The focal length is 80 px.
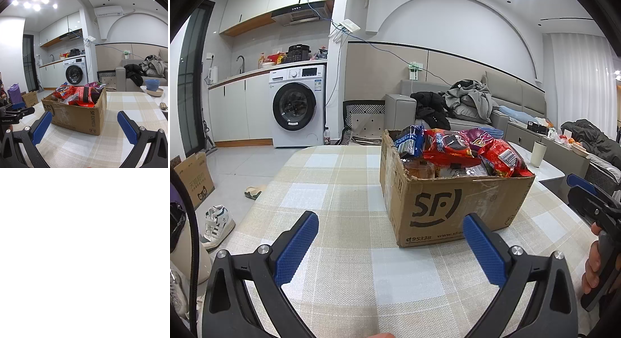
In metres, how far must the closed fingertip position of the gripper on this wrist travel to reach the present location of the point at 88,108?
0.07

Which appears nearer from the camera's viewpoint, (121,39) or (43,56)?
(121,39)

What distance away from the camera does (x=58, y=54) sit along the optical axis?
304.7 cm

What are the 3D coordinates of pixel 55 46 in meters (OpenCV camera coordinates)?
(-1.215, -1.648, 3.011)

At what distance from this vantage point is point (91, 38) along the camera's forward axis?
1.84 metres

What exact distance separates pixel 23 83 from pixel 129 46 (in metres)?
3.52

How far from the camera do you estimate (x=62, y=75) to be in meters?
2.58

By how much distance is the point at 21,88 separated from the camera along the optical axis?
158.5 centimetres

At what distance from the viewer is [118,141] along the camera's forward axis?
171 mm

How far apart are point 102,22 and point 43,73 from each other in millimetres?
2912

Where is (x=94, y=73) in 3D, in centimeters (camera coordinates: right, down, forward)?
(33.2, -33.0, 245.2)

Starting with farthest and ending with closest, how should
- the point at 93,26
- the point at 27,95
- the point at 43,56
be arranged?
the point at 43,56
the point at 93,26
the point at 27,95

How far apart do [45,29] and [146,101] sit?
3851mm

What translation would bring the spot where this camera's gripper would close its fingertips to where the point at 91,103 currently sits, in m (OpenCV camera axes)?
(0.017, 0.006, 0.075)

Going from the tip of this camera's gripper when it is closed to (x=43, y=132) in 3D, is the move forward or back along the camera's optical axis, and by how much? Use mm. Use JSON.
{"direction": "back", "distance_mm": 53}

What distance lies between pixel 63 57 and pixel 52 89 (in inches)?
50.33

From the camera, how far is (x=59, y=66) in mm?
2523

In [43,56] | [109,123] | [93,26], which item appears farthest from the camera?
[43,56]

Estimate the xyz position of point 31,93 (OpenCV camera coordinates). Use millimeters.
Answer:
(-1208, 204, 1514)

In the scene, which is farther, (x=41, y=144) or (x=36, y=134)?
(x=41, y=144)

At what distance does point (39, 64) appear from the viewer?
2.87 m

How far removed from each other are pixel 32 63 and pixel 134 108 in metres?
3.41

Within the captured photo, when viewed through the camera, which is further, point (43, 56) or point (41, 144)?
point (43, 56)

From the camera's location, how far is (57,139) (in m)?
0.20

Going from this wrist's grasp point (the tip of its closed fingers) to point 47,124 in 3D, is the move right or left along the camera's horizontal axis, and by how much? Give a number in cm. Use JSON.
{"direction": "left", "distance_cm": 5.1}

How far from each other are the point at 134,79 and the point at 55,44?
10.544ft

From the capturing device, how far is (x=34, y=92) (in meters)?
1.61
